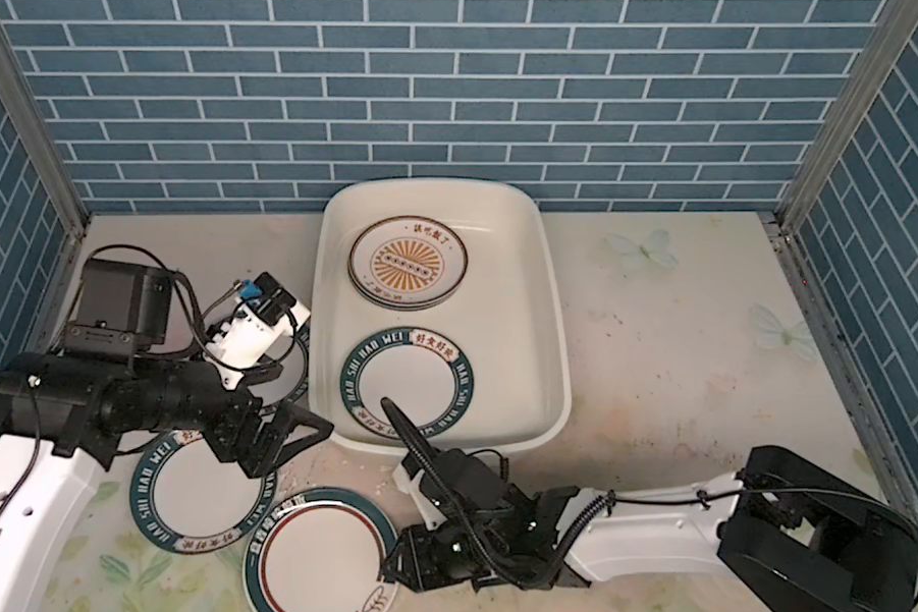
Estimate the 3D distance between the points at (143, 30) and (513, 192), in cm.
57.5
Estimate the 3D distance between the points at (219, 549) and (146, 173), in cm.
62.3
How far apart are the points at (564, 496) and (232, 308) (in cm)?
33.8
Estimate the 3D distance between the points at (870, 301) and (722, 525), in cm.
74.5
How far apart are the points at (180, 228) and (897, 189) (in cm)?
105.6
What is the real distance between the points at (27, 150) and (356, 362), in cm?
59.6
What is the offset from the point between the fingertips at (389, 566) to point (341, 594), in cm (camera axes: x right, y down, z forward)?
-5.4, 2.4, -1.9
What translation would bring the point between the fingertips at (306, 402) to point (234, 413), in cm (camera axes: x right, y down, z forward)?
-4.4, -0.6, -9.5
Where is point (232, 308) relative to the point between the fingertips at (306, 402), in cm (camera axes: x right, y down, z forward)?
-4.5, -9.1, -10.0
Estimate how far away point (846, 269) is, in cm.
113.4
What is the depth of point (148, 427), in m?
0.575
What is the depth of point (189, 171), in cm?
120.8
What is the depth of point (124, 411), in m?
0.503
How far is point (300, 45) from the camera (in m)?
1.027
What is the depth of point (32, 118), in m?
1.095
